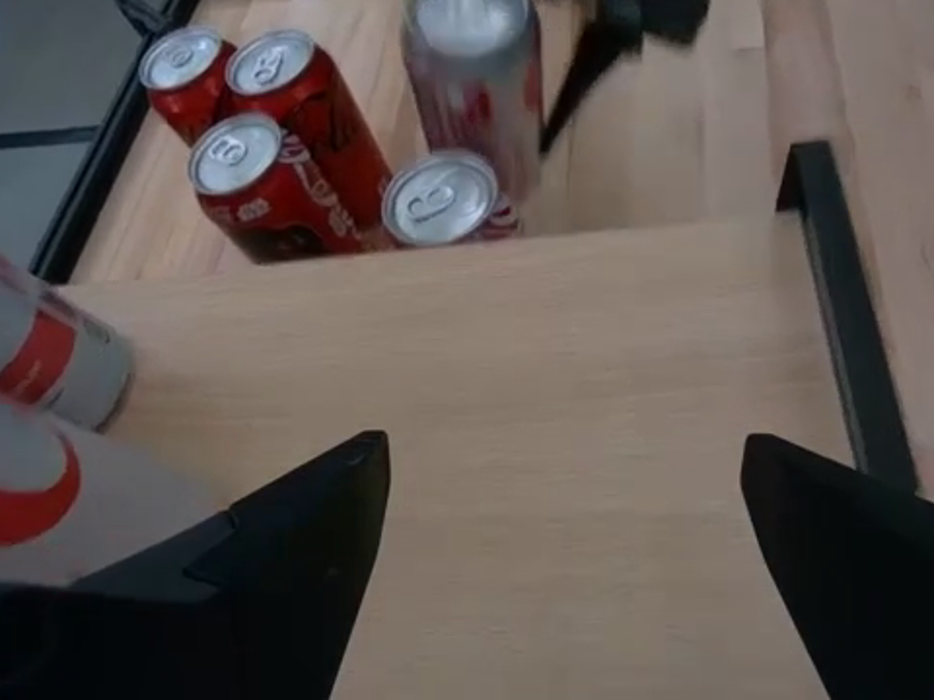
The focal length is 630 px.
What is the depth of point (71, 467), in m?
0.146
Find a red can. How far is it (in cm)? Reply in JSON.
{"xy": [183, 65], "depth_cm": 37.3}
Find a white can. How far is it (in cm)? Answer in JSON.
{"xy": [28, 502], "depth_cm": 13.2}
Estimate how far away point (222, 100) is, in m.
0.373
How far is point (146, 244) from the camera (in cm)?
48.7
